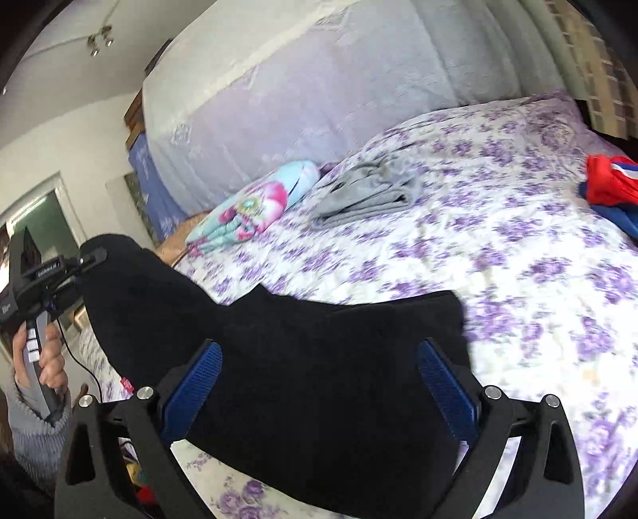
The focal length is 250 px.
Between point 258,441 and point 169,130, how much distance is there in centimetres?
141.3

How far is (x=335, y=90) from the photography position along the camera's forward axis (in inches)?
27.21

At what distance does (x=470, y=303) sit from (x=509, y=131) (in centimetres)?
55.1

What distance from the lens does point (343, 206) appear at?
0.501 meters

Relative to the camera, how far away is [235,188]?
3.625 ft

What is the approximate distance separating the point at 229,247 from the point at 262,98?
24.87 inches

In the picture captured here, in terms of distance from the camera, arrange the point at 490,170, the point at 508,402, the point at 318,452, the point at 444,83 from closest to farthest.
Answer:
the point at 508,402, the point at 318,452, the point at 490,170, the point at 444,83

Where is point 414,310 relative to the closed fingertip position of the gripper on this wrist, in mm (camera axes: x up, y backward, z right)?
(3, -75, 82)

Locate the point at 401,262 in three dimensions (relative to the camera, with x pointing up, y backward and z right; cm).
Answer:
(1.1, -29.8, 10.3)

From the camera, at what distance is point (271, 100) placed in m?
0.788

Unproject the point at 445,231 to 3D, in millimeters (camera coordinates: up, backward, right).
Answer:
(58, -321, 181)

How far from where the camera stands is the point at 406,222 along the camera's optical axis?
1.285 feet

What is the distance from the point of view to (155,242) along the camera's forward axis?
5.457 feet

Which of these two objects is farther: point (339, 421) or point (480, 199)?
point (480, 199)

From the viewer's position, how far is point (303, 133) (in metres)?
0.841

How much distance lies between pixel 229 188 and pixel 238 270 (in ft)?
2.546

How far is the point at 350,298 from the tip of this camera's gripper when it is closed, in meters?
0.155

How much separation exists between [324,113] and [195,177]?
0.766 metres

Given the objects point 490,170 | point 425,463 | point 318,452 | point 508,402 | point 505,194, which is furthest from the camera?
point 490,170

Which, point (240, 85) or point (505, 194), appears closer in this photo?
point (505, 194)

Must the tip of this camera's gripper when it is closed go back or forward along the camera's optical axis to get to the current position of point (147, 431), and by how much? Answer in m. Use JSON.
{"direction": "back", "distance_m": 0.085}

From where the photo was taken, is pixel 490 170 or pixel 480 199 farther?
pixel 490 170

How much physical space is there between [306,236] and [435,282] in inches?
13.42

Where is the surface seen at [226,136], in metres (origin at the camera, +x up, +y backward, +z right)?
(0.610, -0.931, -0.424)

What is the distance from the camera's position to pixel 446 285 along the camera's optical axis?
235 mm

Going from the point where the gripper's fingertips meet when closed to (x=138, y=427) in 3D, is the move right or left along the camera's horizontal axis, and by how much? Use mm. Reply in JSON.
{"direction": "left", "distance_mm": 52}

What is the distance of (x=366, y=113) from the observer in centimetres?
69.9
